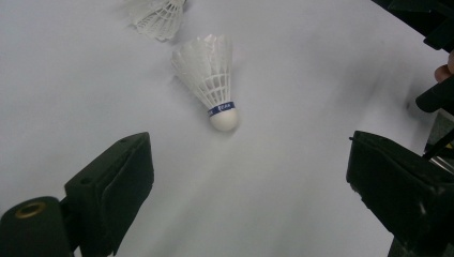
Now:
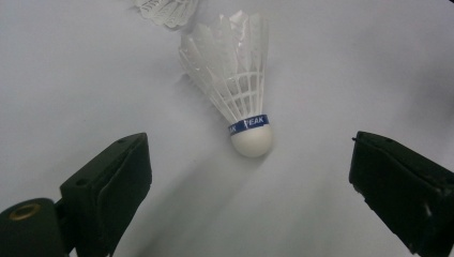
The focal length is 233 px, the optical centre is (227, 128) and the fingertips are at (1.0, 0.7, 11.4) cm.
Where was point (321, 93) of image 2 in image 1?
[275, 84]
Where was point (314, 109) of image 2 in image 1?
[269, 96]
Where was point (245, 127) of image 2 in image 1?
[219, 111]
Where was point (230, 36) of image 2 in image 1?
[205, 51]
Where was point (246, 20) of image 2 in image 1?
[215, 40]
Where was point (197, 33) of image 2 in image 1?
[183, 50]
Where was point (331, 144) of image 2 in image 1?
[282, 120]
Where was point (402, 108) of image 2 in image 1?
[334, 94]
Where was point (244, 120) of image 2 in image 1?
[218, 106]
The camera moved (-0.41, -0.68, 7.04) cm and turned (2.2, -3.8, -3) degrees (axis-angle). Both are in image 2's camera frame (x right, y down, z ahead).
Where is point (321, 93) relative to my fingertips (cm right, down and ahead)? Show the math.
Same point in image 1: (275, 84)
Lens distortion: small
Corrected for the turn = (275, 84) rotated by (-2.2, 3.8, 3) degrees = (293, 96)
Disparity in x = 293 − 321 = -28 px
Pixels from centre = 293 − 227 = 66 px
Depth = (focal length × move right − pixels from centre × move ahead) / disparity = (233 × (-0.41) − 66 × 7.04) / (-28) = (-95.53 − 464.64) / (-28) = -560.17 / (-28) = 20.0 cm
Right of the camera = (x − centre x) × depth / focal length = (321 − 227) × 20.0 / 233 = 8.1 cm
Down from the camera = (y − centre y) × depth / focal length = (93 − 128) × 20.0 / 233 = -3.0 cm
From the fingertips = (right, down, depth) − fingertips = (8.1, -3.0, 20.0) − (1.0, 0.7, 11.4) = (7.1, -3.7, 8.6) cm
Between the fingers? no
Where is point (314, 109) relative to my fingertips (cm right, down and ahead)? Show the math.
Same point in image 1: (269, 96)
Lens distortion: small
Corrected for the turn = (269, 96) rotated by (-2.2, 3.8, 3) degrees = (286, 107)
Disparity in x = 286 − 314 = -28 px
Pixels from centre = 286 − 227 = 59 px
Depth = (focal length × move right − pixels from centre × move ahead) / disparity = (233 × (-0.41) − 59 × 7.04) / (-28) = (-95.53 − 415.36) / (-28) = -510.89 / (-28) = 18.2 cm
Right of the camera = (x − centre x) × depth / focal length = (314 − 227) × 18.2 / 233 = 6.8 cm
Down from the camera = (y − centre y) × depth / focal length = (109 − 128) × 18.2 / 233 = -1.5 cm
From the fingertips = (right, down, depth) − fingertips = (6.8, -1.5, 18.2) − (1.0, 0.7, 11.4) = (5.8, -2.2, 6.8) cm
Between the fingers? no
